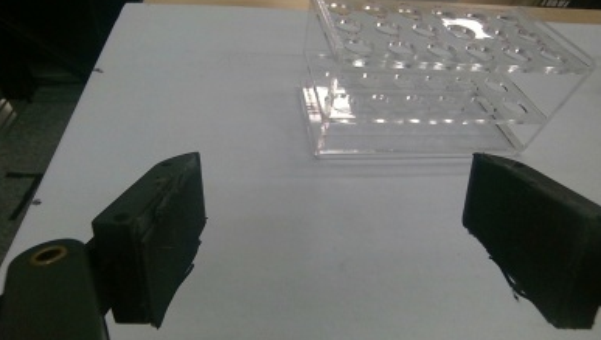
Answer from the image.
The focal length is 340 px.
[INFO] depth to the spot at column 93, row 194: 17.9 cm.
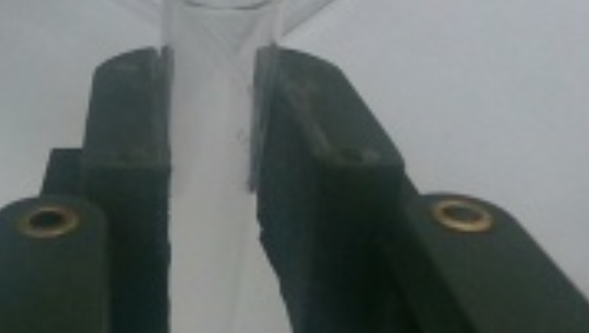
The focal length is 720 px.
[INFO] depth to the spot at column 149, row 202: 7.8 cm.
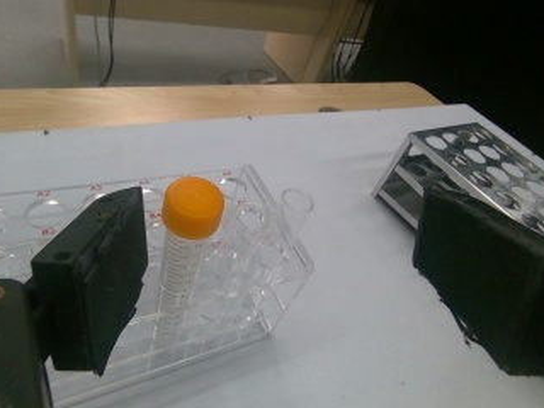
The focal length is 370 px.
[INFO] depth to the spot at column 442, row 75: 125.2 cm.
